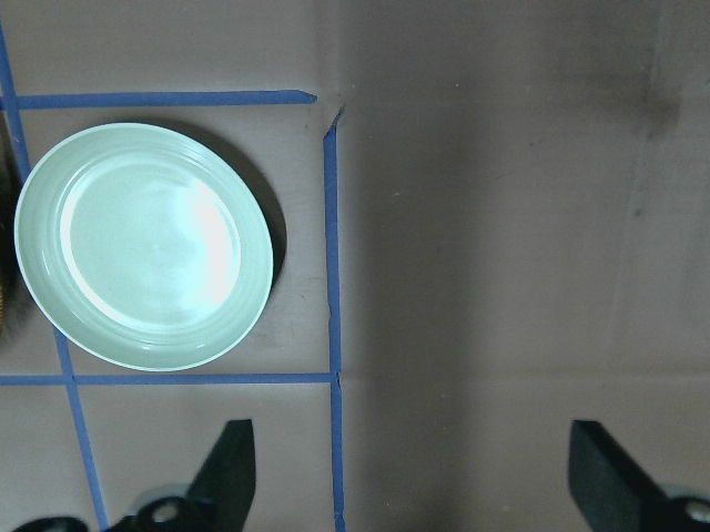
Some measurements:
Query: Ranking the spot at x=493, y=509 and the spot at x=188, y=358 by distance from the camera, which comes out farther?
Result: the spot at x=493, y=509
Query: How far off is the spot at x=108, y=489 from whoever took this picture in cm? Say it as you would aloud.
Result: fifty-one centimetres
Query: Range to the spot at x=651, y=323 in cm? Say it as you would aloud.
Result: forty-five centimetres
